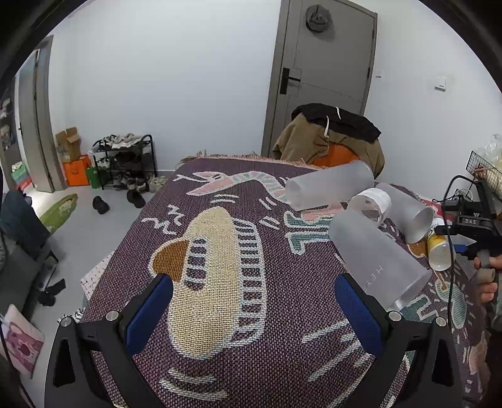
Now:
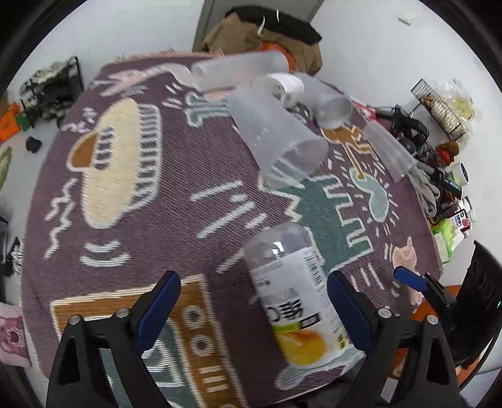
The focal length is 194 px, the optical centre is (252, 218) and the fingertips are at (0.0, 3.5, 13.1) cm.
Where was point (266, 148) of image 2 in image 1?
[383, 288]
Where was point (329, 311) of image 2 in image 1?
out of view
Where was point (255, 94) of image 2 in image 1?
[363, 225]
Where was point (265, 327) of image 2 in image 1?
out of view
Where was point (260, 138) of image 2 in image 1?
[375, 277]
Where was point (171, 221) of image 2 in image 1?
[279, 363]
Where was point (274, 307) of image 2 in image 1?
out of view
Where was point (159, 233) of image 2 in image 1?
[266, 375]
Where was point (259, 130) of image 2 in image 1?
[373, 267]
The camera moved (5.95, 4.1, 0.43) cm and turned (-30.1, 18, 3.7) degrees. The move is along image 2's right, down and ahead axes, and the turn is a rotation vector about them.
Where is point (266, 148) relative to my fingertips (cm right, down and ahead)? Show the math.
Match in image 1: (383, 288)
Lens distortion: too large to triangulate
Depth by eye ≈ 18.7 cm
Right of the camera ≈ 1.5 cm
Down from the camera ≈ -7.1 cm
Offset = (right, down, depth) − fingertips = (1.5, -7.1, 18.7) − (0.0, 3.5, 13.1) = (1.5, -10.6, 5.6) cm
Between the fingers? no
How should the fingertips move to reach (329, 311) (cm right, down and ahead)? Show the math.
Match in image 1: out of view, so can't triangulate
Depth by eye ≈ 13.2 cm
Right of the camera ≈ 6.1 cm
Down from the camera ≈ 7.4 cm
Offset = (right, down, depth) − fingertips = (6.1, 7.4, 13.2) − (0.0, 3.5, 13.1) = (6.1, 3.9, 0.1) cm
Between the fingers? no
